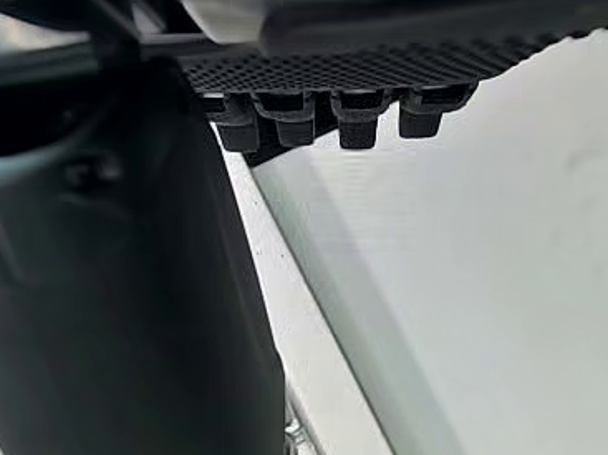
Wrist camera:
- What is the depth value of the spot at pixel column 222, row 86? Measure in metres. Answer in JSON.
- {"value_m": 0.092}
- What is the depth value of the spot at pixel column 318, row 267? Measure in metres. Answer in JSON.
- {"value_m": 0.383}
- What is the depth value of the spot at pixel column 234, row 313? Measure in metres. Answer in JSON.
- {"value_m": 0.062}
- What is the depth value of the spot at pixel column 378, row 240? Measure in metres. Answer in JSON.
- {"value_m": 0.398}
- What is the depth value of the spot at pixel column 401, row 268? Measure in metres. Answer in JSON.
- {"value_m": 0.399}
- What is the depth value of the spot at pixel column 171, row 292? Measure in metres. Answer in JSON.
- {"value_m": 0.054}
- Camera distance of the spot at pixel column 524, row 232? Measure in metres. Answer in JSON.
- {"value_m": 0.424}
